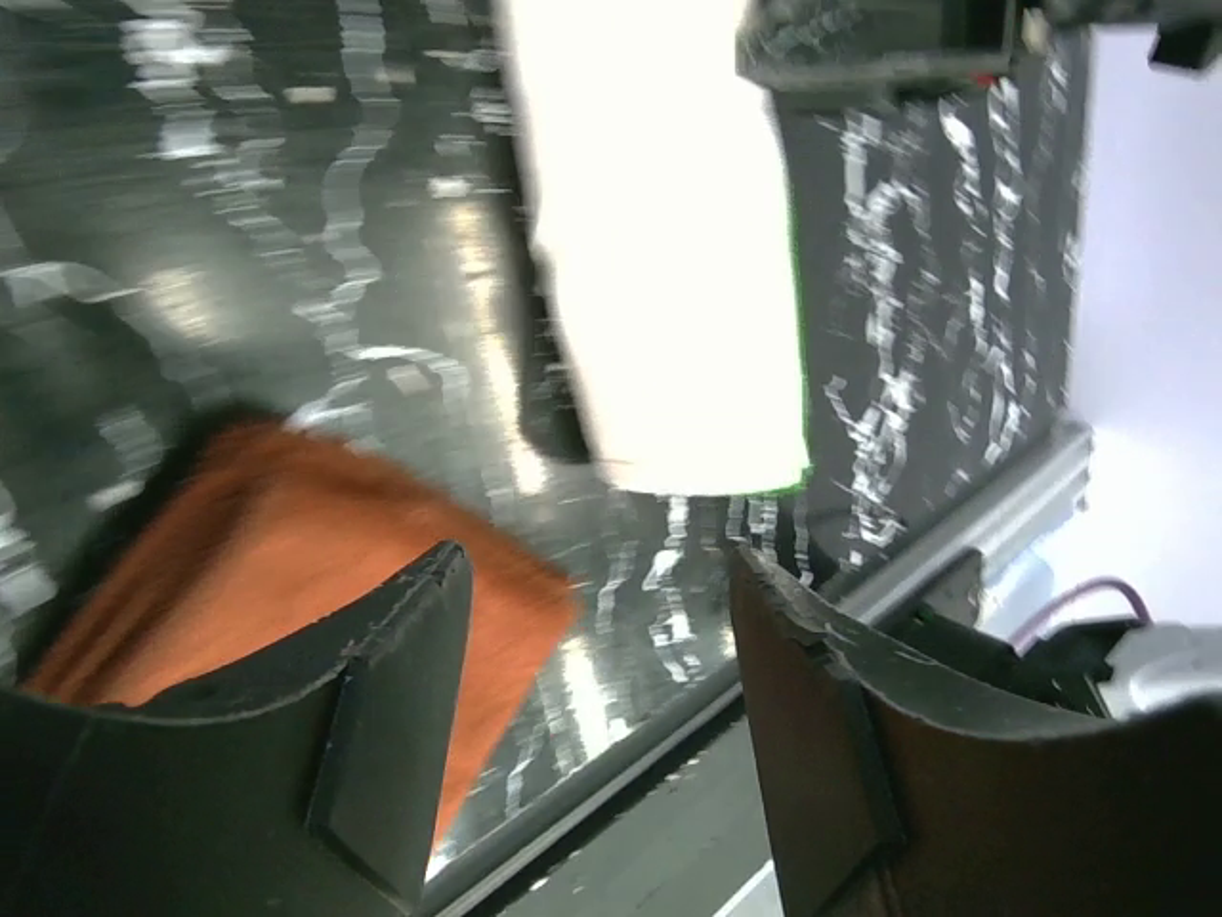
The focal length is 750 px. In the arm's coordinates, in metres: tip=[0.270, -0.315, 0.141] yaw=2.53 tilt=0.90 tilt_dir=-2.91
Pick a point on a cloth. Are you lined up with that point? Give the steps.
Cloth: at (652, 157)
Going straight down, the gripper lands at: (368, 455)
Offset right in the image ≈ 0.088 m
Offset up in the image ≈ 0.095 m
Image right, in the arm's axes = (cos(yaw), sin(yaw)) = (cos(2.53), sin(2.53)) = (-0.819, 0.574)
Image up, in the arm's axes = (-sin(yaw), cos(yaw)) = (-0.574, -0.819)
Move = offset right · image right + offset up · image up = 0.088 · (-0.819, 0.574) + 0.095 · (-0.574, -0.819) = (-0.127, -0.027) m
Target = tip + move = (0.270, -0.315) + (-0.127, -0.027) = (0.143, -0.342) m
Distance to move = √((-0.127)² + (-0.027)²) = 0.130 m
Lined up (within 0.02 m)? 0.130 ≥ 0.02, so no
